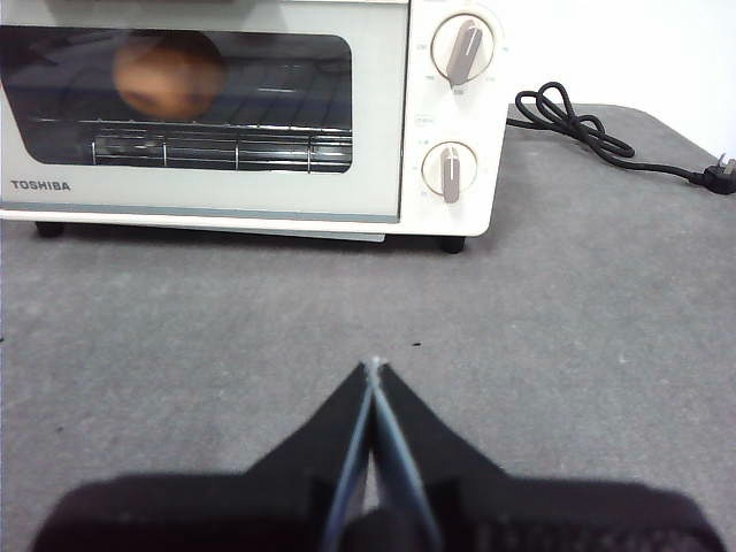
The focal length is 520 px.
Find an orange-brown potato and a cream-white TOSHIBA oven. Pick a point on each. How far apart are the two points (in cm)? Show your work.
Orange-brown potato: at (167, 71), depth ≈ 32.5 cm
Cream-white TOSHIBA oven: at (357, 104), depth ≈ 33.1 cm
Offset across the image ≈ 11.9 cm
Depth offset = 33.1 − 32.5 = 0.6 cm
Straight-line distance = √(offset across the image² + depth offset²) = √(11.9² + 0.6²) = 11.9 cm
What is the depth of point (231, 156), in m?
0.356
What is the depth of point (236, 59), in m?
0.319
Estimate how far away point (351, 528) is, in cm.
9.5
